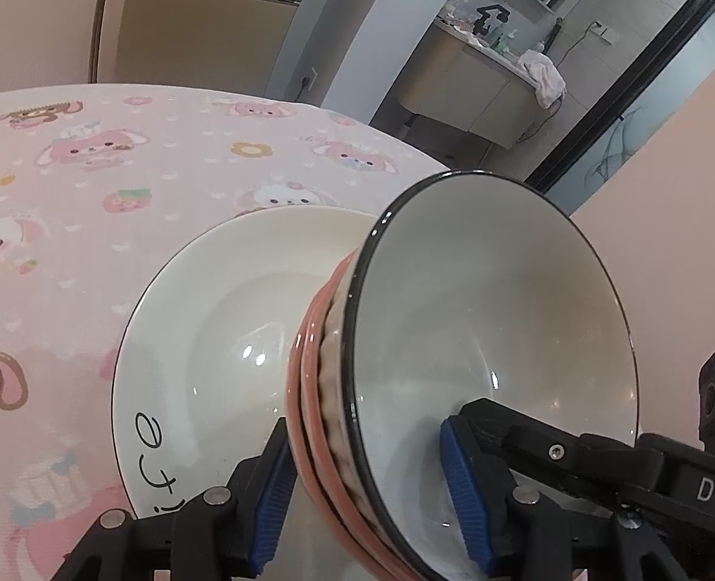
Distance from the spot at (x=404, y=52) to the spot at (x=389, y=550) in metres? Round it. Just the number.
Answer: 1.46
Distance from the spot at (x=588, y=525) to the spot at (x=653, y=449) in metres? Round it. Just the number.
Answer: 0.03
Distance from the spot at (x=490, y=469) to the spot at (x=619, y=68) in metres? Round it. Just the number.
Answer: 2.15
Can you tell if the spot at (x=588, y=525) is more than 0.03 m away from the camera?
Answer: Yes.
